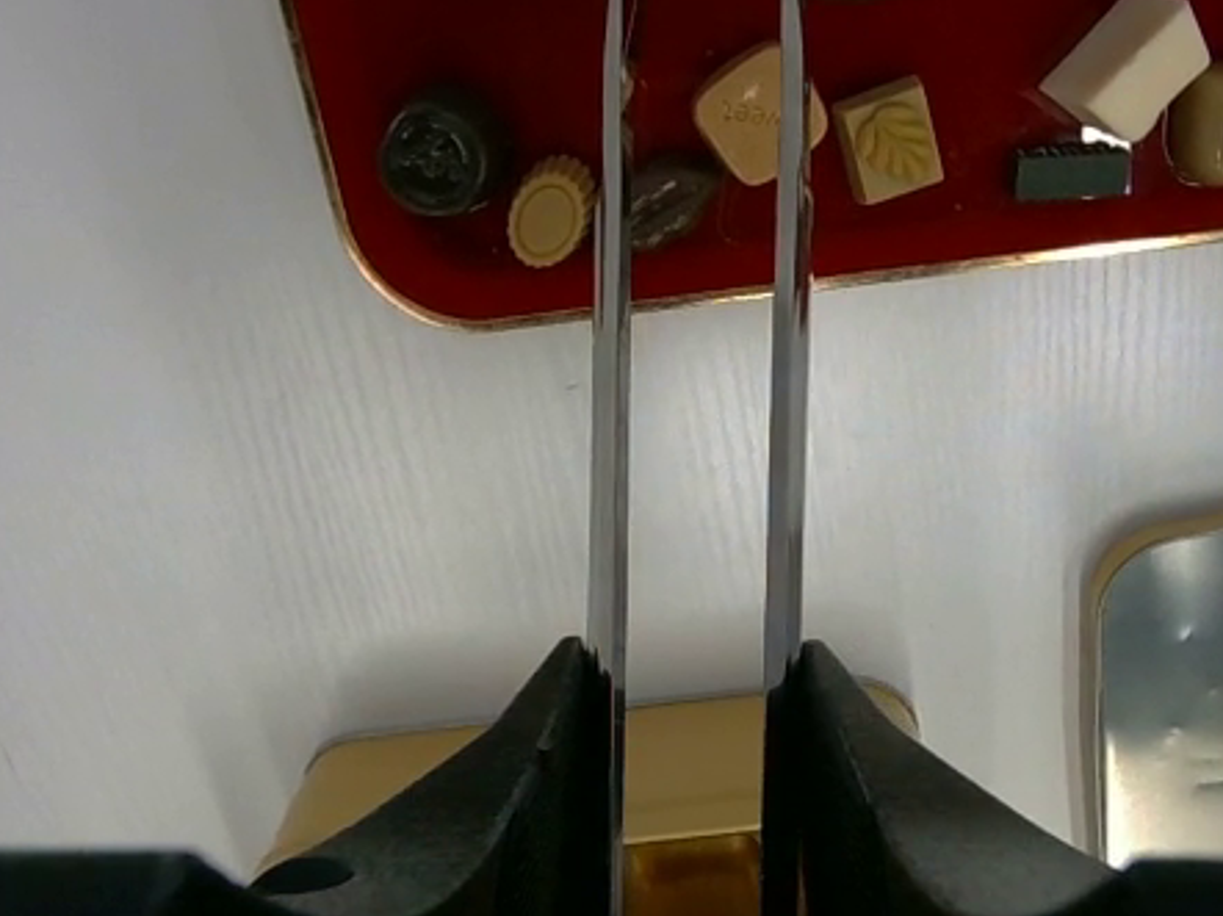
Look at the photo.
**Does a 0.63 in opening suffice to grasp the dark chocolate at pixel (446, 150) across its width? Reply YES or NO.**
NO

**What's the distance from my viewpoint to the red tray (inches)?**
9.2 in

**what is distance of the dark chocolate at pixel (446, 150) to the camera
Answer in inches.**
9.2 in

